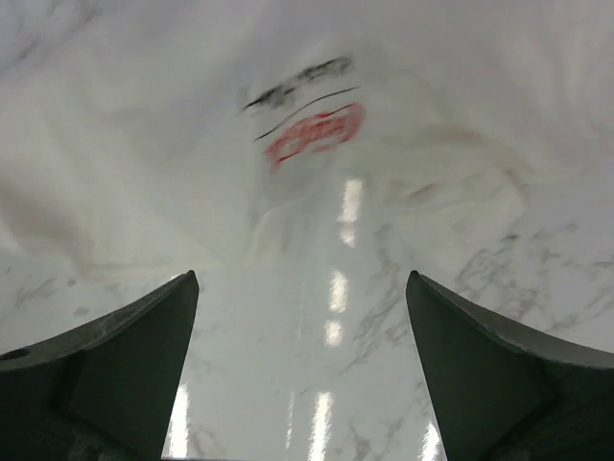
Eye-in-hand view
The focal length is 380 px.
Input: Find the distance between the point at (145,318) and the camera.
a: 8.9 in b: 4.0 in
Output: b
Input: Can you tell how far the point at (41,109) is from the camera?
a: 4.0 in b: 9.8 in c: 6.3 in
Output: b
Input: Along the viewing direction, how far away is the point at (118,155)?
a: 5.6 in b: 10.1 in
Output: b
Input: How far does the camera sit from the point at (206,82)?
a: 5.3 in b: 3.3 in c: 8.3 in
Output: c
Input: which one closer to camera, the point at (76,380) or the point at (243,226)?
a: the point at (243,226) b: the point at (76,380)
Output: b
